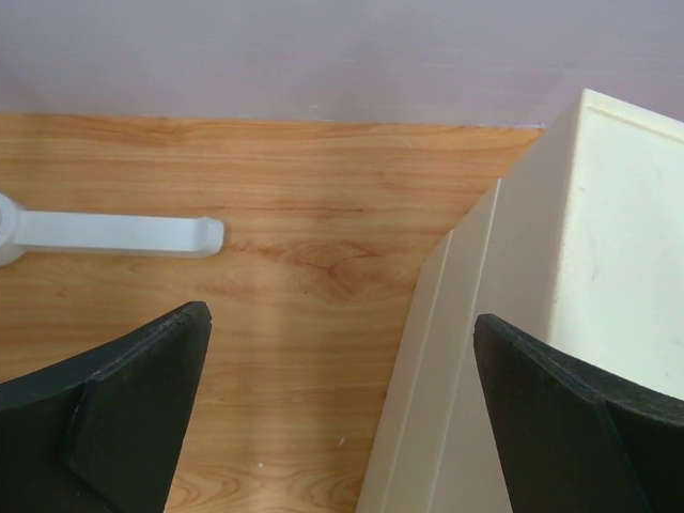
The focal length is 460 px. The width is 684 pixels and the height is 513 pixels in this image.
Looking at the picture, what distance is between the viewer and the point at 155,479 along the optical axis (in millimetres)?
108

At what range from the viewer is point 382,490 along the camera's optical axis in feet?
0.98

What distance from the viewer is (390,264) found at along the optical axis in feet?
1.36

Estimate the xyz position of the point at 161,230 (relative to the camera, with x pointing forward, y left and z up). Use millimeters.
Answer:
(377, 147, 21)

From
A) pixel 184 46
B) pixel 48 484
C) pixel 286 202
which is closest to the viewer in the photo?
pixel 48 484

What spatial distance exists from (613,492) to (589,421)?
0.01 metres

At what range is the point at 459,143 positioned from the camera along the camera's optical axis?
0.46 meters

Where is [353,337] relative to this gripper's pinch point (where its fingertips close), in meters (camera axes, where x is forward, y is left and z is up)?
(0.240, -0.010, -0.048)

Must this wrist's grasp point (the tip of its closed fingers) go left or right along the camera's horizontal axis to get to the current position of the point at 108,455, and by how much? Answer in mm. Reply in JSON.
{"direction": "left", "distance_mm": 44}

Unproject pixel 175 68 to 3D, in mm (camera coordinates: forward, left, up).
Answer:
(375, 135, 153)

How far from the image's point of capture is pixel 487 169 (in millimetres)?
458

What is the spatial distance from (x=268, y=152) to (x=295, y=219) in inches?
2.85

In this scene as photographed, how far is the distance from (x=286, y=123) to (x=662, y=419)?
422 millimetres

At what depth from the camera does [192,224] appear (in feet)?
1.25

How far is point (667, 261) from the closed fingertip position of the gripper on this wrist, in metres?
0.13

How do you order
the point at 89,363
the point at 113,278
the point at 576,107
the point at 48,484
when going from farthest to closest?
the point at 113,278, the point at 576,107, the point at 89,363, the point at 48,484

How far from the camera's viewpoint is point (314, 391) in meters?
0.37

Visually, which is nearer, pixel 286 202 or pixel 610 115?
pixel 610 115

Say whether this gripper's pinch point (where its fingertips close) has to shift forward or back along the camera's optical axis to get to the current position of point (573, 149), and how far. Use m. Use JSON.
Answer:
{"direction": "forward", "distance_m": 0.037}

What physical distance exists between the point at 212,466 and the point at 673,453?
1.133 ft

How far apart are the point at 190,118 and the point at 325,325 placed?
23.3cm

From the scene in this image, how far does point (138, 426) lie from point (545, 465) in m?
0.09

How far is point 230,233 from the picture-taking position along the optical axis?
40.5cm

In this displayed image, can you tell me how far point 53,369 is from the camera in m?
0.09

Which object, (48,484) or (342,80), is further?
(342,80)

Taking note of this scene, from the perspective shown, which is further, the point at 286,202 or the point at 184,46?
the point at 286,202

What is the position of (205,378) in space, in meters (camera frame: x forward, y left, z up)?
(0.364, 0.108, -0.097)
